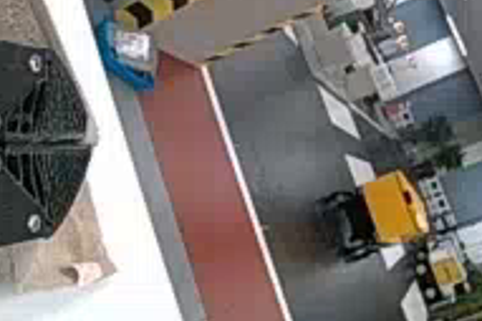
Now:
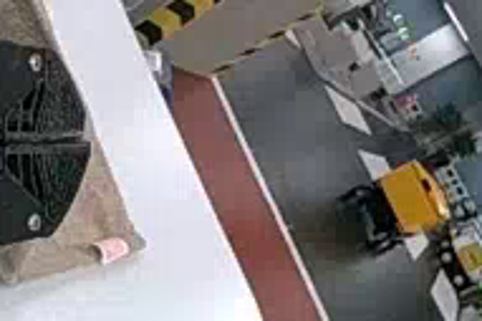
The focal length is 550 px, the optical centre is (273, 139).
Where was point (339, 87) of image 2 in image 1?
[332, 88]
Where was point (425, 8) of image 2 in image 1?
[426, 18]
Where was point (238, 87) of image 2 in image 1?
[227, 79]
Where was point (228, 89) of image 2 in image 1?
[217, 80]
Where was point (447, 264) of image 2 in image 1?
[421, 276]
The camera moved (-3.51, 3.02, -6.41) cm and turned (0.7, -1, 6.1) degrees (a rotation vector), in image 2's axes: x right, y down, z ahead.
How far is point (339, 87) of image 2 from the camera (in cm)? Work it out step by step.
Same point in image 1: (332, 88)
Lens distortion: small
Corrected for the turn = (332, 88) rotated by (-0.7, 1, -6.1) degrees = (336, 88)
Shift in x = 336 - 339 = -3 px, too small to triangulate
Depth by eye ≈ 764.7 cm
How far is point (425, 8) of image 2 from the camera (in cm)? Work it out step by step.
Same point in image 1: (426, 18)
Lens distortion: small
Corrected for the turn = (426, 18) rotated by (-0.7, 1, -6.1) degrees = (423, 8)
Shift in x = 423 - 425 = -2 px, too small to triangulate
Depth by eye ≈ 1096.5 cm
